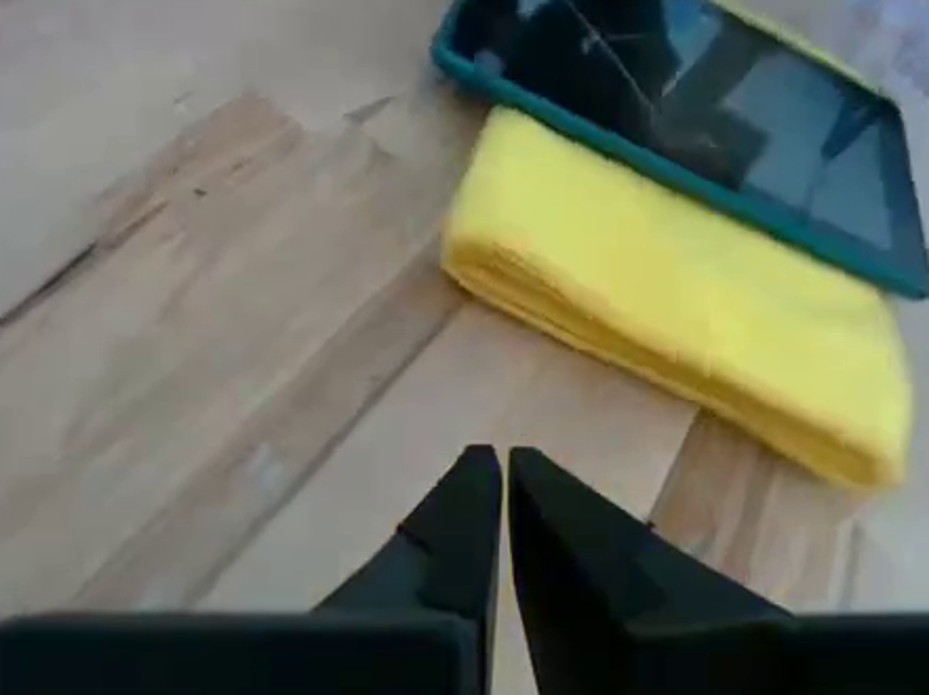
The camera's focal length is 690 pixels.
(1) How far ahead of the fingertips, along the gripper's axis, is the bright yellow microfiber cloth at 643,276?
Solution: The bright yellow microfiber cloth at 643,276 is 9.1 centimeters ahead.
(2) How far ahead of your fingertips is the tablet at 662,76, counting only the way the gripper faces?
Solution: Something like 15.8 centimeters.
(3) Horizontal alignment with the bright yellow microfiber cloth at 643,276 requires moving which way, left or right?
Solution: I'm going with right.
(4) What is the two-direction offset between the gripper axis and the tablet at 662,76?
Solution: Aligning the claw with the tablet at 662,76 in the tool frame takes 6.4 centimeters right and 6.9 centimeters up.
